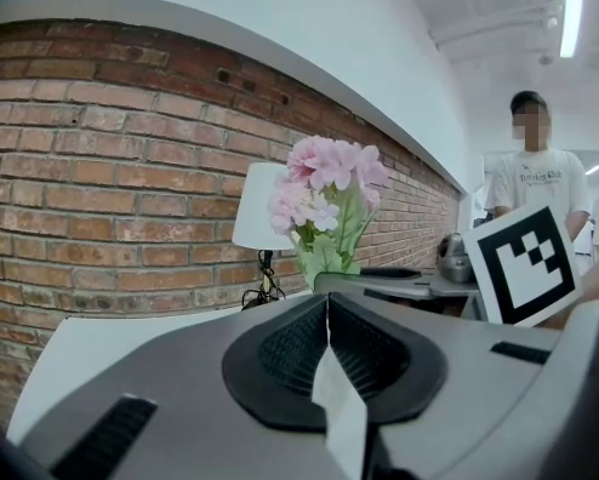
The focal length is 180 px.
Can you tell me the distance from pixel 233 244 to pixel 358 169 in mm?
423

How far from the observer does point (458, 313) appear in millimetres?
79

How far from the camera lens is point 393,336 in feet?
0.211

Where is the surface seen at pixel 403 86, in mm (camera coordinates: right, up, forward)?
(459, 693, 569)

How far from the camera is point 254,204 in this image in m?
0.355

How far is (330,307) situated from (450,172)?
1686mm

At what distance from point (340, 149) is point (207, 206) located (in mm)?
397

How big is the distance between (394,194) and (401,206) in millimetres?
126

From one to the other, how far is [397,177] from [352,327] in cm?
101.4

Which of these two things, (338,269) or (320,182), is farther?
(338,269)

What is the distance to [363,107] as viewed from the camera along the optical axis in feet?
1.681

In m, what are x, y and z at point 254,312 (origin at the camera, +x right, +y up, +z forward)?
(-0.024, -0.038, 0.095)

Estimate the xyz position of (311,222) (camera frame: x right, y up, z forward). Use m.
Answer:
(0.009, 0.014, 0.142)

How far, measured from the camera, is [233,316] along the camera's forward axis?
0.296 ft

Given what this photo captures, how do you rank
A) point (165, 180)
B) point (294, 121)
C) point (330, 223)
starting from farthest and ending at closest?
1. point (294, 121)
2. point (165, 180)
3. point (330, 223)

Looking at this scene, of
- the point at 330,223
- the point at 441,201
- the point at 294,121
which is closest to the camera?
the point at 330,223

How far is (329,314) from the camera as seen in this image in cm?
11.0

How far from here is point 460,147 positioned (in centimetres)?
131.5

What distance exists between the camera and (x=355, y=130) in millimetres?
639

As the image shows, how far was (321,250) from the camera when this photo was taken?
0.514 feet

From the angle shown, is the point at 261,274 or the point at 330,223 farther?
the point at 261,274

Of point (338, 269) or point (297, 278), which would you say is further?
point (297, 278)

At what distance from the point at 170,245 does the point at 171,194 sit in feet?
0.383
